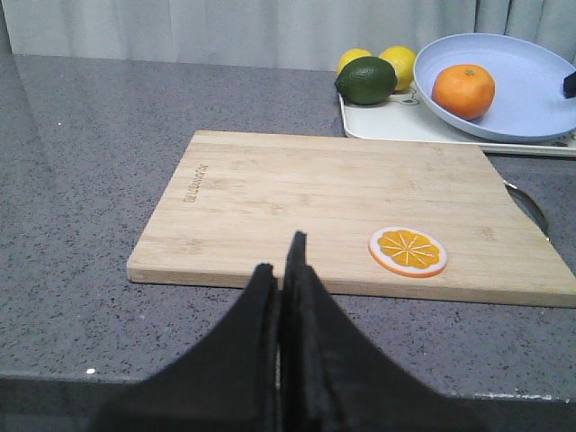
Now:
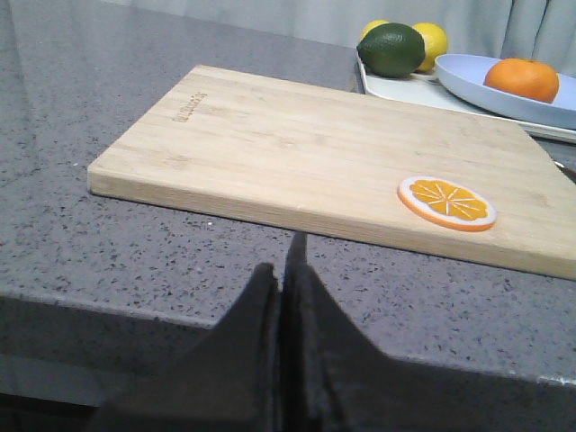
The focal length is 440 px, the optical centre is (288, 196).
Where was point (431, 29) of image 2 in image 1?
[400, 53]
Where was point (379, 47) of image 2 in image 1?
[354, 82]
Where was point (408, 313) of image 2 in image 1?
hidden
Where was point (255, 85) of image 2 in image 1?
[247, 146]
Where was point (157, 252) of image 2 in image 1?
[188, 328]
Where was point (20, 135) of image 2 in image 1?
[66, 233]
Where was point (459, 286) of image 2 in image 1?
[418, 324]
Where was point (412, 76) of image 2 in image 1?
[390, 99]
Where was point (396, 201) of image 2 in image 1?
[367, 255]
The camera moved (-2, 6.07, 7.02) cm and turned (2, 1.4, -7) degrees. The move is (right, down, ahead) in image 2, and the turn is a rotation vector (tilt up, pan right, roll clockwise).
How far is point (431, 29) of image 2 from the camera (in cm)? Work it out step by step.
Same point in image 1: (400, 53)
Lens distortion: small
Without the rotation = (400, 53) rotated by (-2, -1.4, 7) degrees = (403, 84)
Disparity in y = 84 − 29 = 55 px
Pixels from centre = 84 − 196 = -112 px
Depth = (focal length × move down − pixels from centre × move ahead) ÷ disparity = (440 × 6.07 − (-112) × 7.02) ÷ 55 = (2670.8 − (-786.24)) ÷ 55 = 3457.04 ÷ 55 = 62.9 cm
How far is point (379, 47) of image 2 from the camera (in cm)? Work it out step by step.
Same point in image 1: (354, 82)
Lens distortion: small
Without the rotation = (354, 82) rotated by (-2, -1.4, 7) degrees = (355, 107)
Disparity in y = 107 − 47 = 60 px
Pixels from centre = 107 − 196 = -89 px
Depth = (focal length × move down − pixels from centre × move ahead) ÷ disparity = (440 × 6.07 − (-89) × 7.02) ÷ 60 = (2670.8 − (-624.78)) ÷ 60 = 3295.58 ÷ 60 = 54.9 cm
